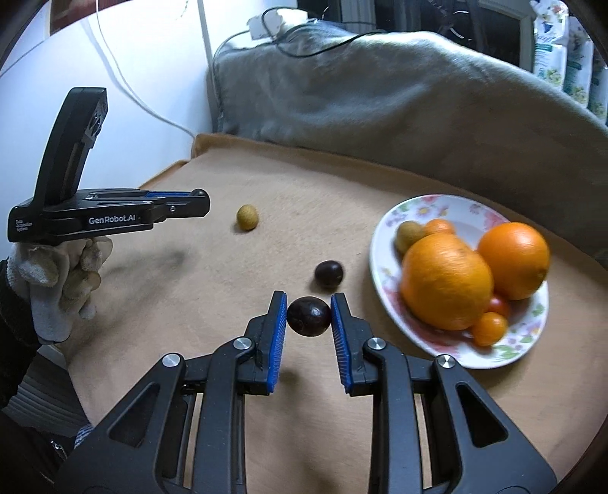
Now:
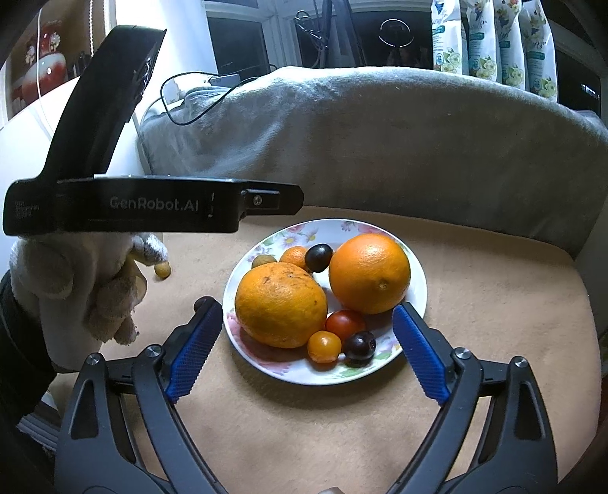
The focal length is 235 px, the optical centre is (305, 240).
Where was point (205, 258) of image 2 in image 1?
[308, 213]
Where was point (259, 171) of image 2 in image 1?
[388, 129]
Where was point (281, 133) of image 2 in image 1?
[426, 97]
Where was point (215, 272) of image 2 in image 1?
[327, 231]
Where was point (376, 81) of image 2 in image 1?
[524, 83]
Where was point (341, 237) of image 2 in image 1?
[469, 218]
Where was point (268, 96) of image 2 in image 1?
[414, 54]
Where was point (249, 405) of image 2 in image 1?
hidden
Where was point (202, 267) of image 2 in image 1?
[307, 223]
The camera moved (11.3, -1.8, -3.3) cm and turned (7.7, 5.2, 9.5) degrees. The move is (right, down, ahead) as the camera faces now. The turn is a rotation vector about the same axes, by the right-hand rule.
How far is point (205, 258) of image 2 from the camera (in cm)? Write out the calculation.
In image 1: (308, 213)
Lens distortion: too large to triangulate
Estimated depth ~ 29.6 cm
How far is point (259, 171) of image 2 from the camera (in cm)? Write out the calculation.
In image 1: (388, 129)
Lens distortion: too large to triangulate
Estimated depth ~ 29.3 cm
